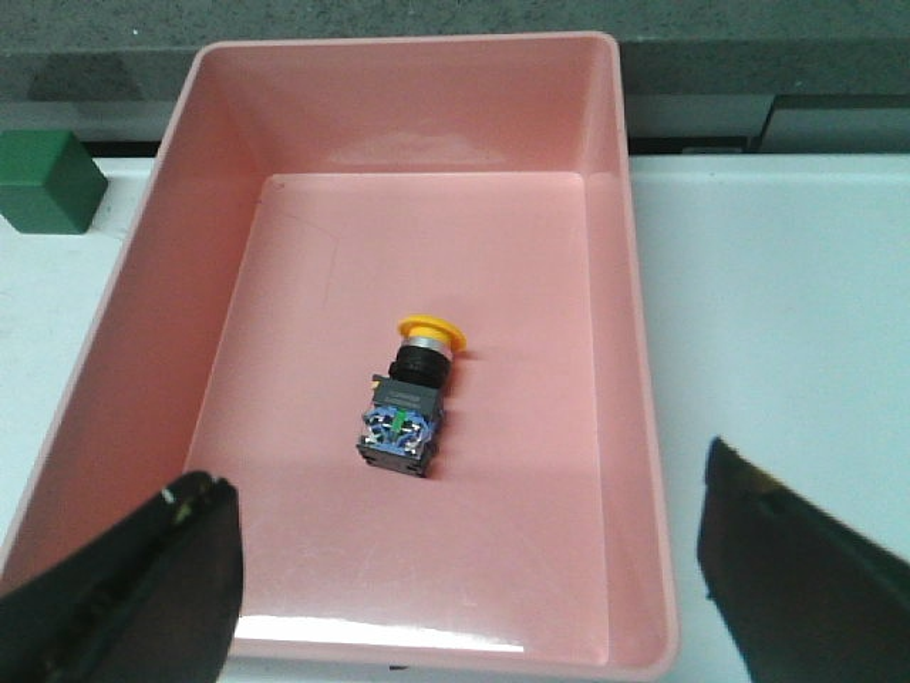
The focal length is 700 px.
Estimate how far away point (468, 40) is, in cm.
38.4
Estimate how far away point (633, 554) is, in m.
0.27
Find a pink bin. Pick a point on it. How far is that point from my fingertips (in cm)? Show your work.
Where the fingertips would meet: at (468, 517), depth ~ 11.7 cm
Pink bin: at (346, 185), depth ~ 47.1 cm
Forward = object depth - fingertip depth = 47.1 - 11.7 = 35.4 cm
Right of the fingertips ~ -7.3 cm
Down from the fingertips ~ -12.6 cm
Total distance = sqrt(forward**2 + right**2 + down**2) = sqrt(35.4**2 + (-7.3)**2 + (-12.6)**2) = 38.3 cm
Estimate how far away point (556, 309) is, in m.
0.41
